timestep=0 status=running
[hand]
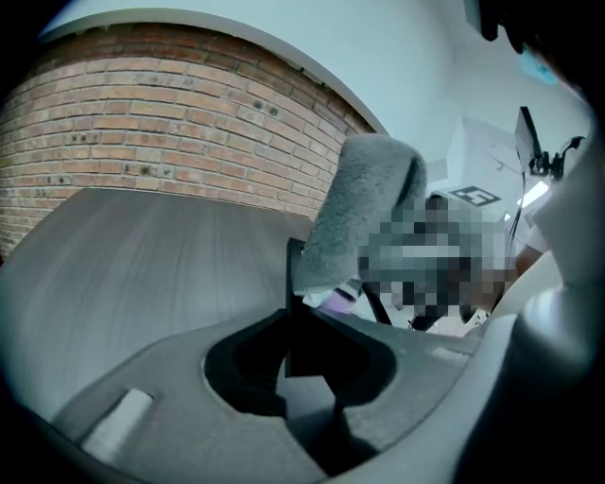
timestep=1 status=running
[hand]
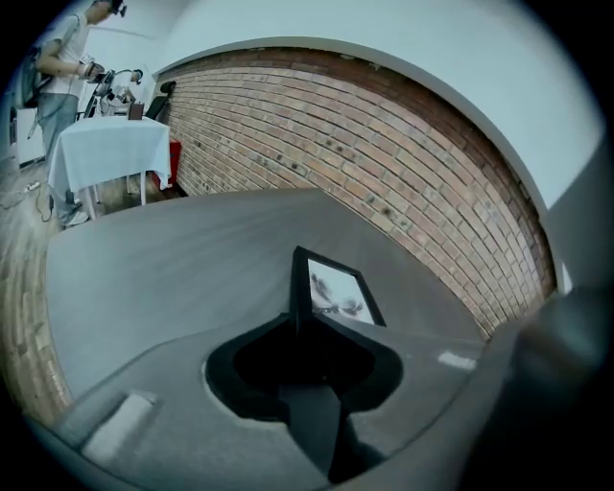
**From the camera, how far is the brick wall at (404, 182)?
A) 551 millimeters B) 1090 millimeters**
A)

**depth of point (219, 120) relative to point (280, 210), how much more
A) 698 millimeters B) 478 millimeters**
B)

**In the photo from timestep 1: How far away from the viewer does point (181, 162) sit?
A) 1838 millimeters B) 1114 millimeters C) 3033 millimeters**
B)

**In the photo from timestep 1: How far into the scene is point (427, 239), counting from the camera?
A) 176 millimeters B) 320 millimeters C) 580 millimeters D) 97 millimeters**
C)

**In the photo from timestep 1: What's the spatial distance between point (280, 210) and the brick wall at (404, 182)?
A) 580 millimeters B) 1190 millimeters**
A)

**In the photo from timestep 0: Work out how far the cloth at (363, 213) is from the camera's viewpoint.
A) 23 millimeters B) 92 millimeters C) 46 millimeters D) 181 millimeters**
B)

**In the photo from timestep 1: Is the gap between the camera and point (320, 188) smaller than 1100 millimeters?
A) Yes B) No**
A)

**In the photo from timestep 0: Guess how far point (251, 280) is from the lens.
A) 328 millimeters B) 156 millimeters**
A)

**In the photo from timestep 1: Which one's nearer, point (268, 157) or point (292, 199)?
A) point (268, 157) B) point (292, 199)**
B)

